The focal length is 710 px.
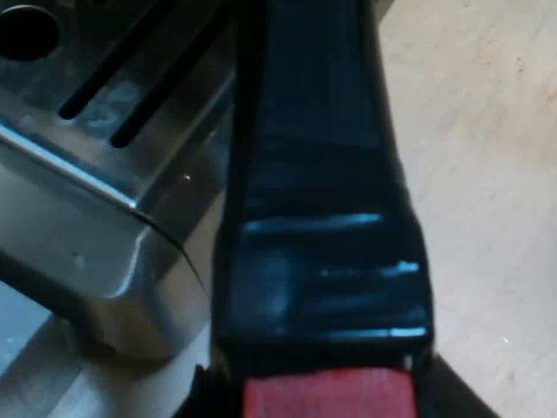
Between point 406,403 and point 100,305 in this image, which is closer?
point 406,403

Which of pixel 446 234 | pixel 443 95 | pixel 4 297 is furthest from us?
pixel 443 95

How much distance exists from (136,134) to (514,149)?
0.491 ft

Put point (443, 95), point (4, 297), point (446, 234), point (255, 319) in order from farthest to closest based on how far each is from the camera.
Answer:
point (443, 95), point (446, 234), point (4, 297), point (255, 319)

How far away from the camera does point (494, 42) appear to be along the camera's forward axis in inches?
11.66

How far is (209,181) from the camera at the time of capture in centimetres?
19.0

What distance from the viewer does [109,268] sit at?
0.176 meters

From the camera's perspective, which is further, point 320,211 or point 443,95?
point 443,95

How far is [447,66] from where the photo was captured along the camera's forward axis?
288 millimetres

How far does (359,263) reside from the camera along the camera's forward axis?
8.5 centimetres

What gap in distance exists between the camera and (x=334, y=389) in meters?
0.080

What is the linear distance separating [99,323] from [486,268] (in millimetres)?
133

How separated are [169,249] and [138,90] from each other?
0.046 m

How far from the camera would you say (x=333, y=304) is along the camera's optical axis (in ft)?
0.269

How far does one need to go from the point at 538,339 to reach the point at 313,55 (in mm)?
170

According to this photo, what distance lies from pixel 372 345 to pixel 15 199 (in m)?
0.126

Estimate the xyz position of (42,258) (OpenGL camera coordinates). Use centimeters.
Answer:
(-5.7, -1.2, -17.5)

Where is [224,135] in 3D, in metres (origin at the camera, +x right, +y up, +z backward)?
(-0.015, 0.020, -0.196)

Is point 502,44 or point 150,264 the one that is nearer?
point 150,264

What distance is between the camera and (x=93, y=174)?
183 millimetres

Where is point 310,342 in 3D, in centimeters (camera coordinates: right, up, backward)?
(0.4, -1.5, -8.0)

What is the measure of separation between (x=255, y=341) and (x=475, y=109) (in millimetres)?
221

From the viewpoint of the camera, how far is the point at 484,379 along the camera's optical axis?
0.226 meters
